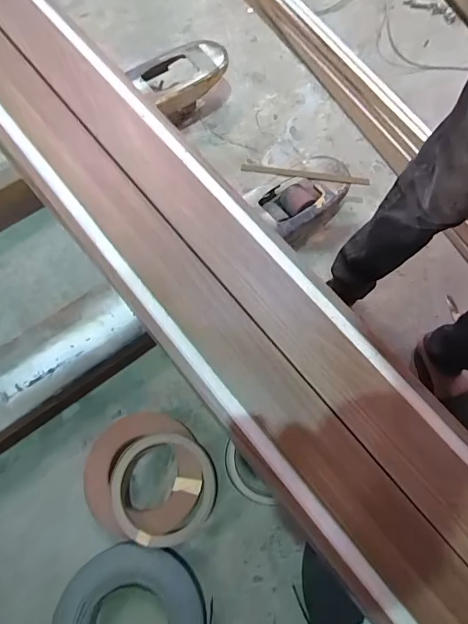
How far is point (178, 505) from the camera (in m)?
0.766
